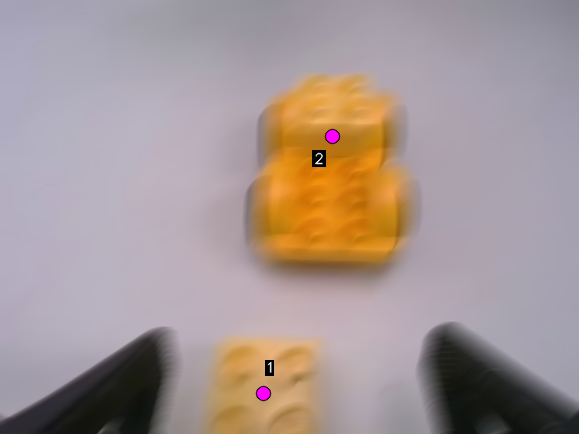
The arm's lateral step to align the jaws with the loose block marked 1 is 0.010m to the left.
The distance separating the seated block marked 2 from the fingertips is 0.088m.
